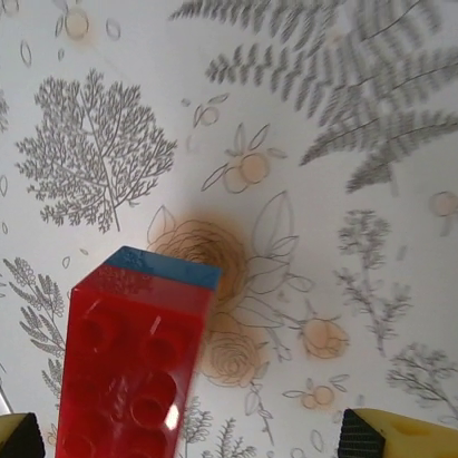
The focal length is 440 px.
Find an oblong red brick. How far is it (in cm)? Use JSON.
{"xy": [133, 402], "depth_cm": 10.4}
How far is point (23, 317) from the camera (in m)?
0.20
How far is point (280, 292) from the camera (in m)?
0.17
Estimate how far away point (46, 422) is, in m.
0.21
